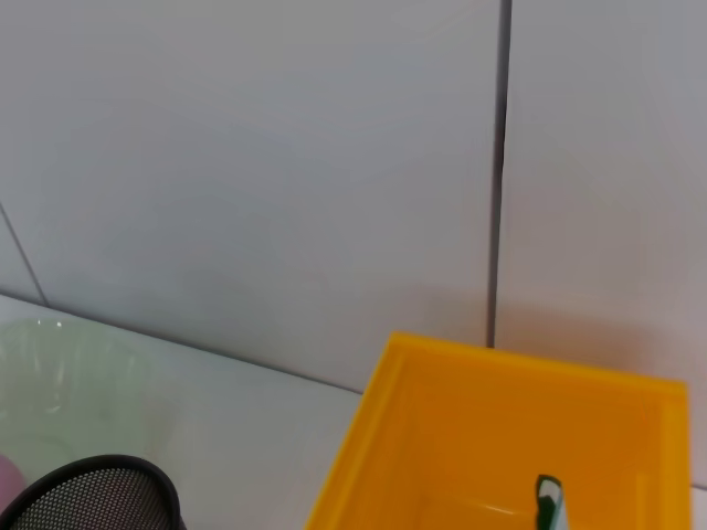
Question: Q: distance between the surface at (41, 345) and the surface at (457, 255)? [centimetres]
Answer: That's roughly 32.1 centimetres.

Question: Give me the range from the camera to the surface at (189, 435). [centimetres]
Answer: 46.5 centimetres from the camera.

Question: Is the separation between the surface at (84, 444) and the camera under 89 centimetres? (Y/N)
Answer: Y

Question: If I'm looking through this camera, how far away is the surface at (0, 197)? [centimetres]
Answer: 52.6 centimetres from the camera.

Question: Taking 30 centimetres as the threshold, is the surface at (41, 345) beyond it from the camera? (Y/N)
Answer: Y

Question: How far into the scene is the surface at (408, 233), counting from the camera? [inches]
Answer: It's roughly 14.9 inches from the lens.

